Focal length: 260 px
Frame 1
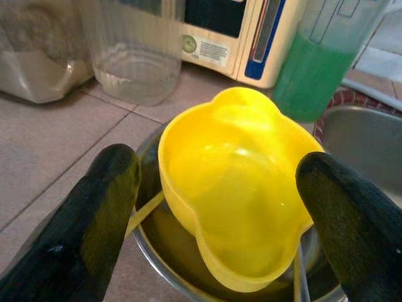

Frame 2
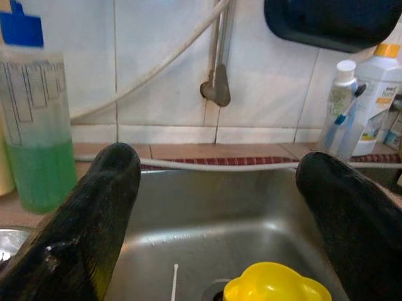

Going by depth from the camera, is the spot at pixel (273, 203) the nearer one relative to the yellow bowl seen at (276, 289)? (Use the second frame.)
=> no
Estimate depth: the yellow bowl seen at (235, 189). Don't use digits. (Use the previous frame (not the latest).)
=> nineteen centimetres
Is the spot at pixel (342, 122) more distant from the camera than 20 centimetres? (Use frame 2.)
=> yes
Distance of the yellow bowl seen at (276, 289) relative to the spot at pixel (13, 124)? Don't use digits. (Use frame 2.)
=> thirty-nine centimetres
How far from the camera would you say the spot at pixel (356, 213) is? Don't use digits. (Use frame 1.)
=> seven centimetres
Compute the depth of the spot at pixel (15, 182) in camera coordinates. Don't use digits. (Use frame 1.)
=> nineteen centimetres
